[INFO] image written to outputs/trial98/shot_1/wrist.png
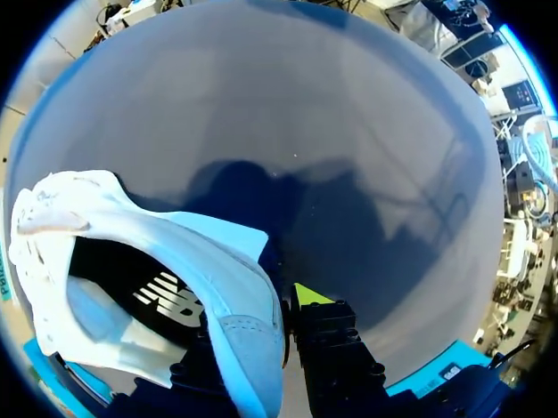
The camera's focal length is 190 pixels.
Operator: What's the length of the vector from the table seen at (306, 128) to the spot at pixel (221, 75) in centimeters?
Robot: About 10 cm
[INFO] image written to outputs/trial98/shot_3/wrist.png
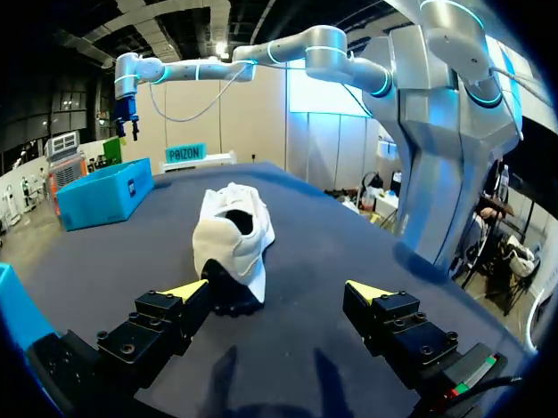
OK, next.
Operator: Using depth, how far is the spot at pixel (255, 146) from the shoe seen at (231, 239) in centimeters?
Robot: About 224 cm
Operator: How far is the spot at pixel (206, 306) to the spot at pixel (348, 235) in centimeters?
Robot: About 34 cm
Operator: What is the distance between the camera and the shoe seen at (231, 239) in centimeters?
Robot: About 18 cm
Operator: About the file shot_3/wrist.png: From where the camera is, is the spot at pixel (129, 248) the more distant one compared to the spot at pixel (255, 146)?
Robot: No
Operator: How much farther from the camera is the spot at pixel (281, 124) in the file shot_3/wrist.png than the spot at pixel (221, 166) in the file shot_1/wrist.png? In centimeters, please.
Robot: 200 cm
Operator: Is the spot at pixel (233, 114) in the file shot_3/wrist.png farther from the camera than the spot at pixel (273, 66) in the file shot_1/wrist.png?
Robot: Yes
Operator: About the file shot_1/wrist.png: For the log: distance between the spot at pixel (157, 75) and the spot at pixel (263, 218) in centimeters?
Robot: About 19 cm
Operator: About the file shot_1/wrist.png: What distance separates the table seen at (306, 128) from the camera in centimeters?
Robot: About 15 cm
